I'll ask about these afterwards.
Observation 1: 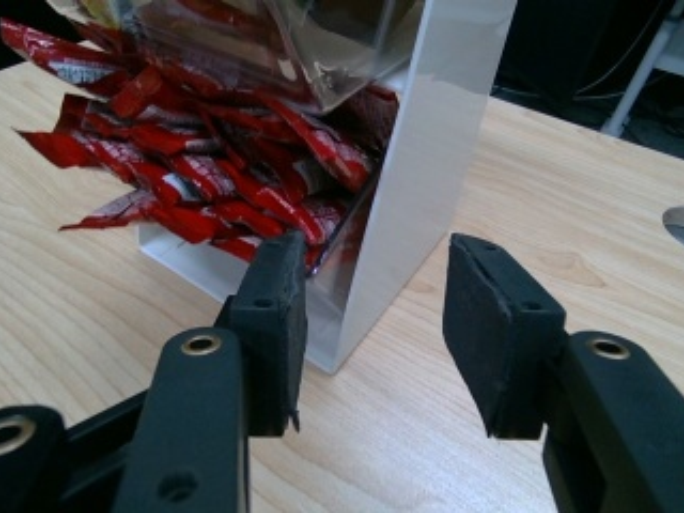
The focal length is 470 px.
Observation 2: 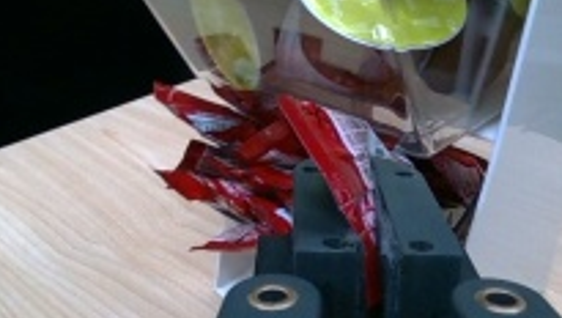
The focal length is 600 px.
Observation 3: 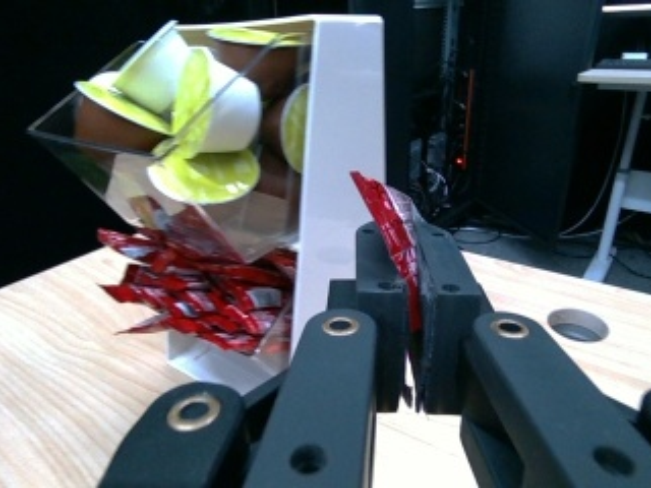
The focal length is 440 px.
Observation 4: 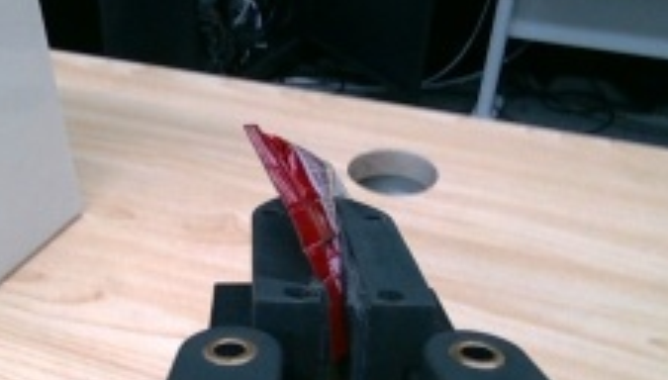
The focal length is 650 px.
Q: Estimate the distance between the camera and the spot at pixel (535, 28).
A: Maybe 1701 mm.
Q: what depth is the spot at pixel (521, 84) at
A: About 2133 mm from the camera.
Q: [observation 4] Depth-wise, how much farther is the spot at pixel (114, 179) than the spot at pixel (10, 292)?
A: Something like 82 mm.
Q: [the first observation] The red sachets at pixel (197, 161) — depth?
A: Somewhere near 160 mm.
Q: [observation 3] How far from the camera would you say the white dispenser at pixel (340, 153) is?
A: Close to 274 mm.
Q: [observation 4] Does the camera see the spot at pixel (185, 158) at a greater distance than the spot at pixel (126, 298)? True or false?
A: true
